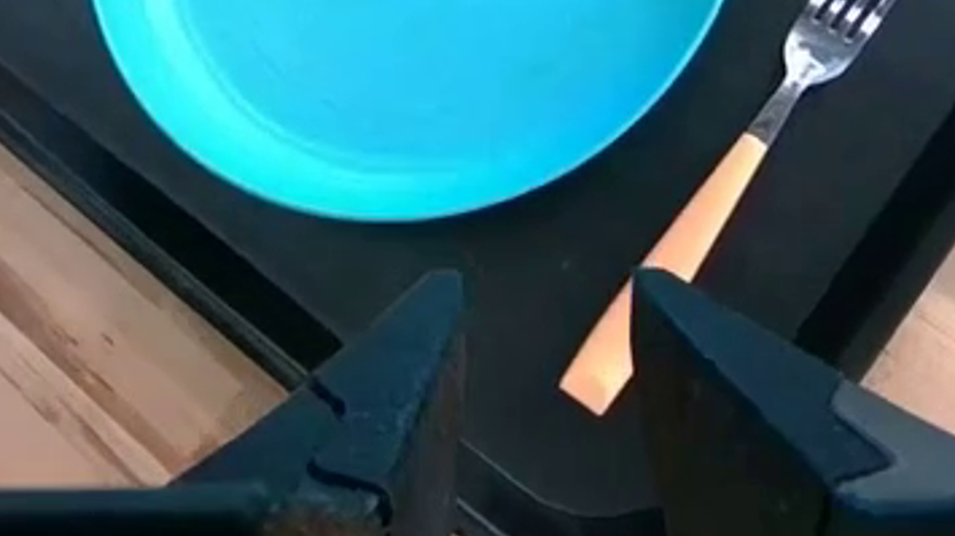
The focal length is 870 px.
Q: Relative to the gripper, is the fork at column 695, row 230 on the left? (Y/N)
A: N
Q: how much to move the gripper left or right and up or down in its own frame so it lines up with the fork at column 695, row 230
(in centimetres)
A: 6.7 right, 7.4 down
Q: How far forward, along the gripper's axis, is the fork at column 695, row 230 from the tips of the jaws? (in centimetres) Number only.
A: 17.8
